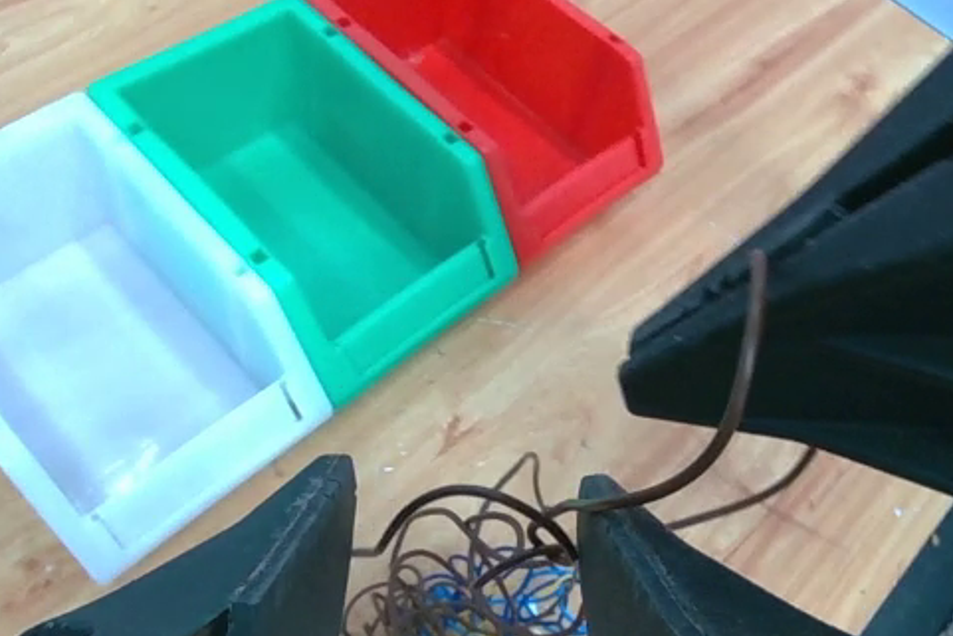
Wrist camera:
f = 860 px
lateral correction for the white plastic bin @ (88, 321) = left
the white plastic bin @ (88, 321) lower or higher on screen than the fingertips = higher
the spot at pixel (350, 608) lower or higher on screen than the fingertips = lower
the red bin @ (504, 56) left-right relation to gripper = right
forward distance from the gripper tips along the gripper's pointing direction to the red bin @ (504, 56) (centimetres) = 40.0
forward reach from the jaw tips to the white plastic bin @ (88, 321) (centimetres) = 20.5
